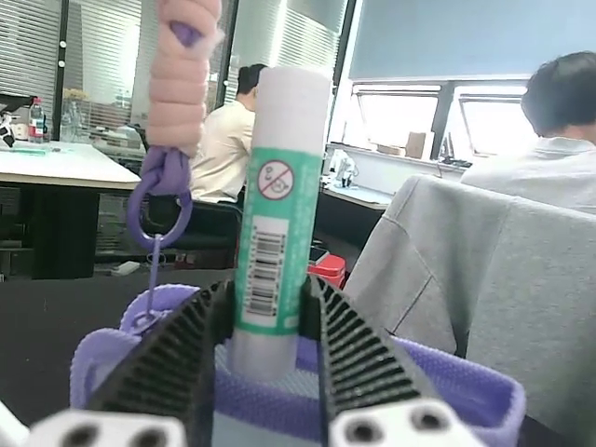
Input: At what distance from the camera does pixel column 209, row 183 appear (m)? No need to be exact. Leave out the unit.
Output: 2.1
Input: At what distance from the camera does pixel column 572, row 47 appear (m)? No need to be exact. Leave out the unit.
Output: 2.2
Input: At what distance from the camera does pixel column 554, row 284 appear (m)? No need to be exact. Leave out the unit.
Output: 0.5
Input: At what distance from the camera does pixel column 350, row 31 appear (m)? No need to be exact. Leave out the unit.
Output: 3.4
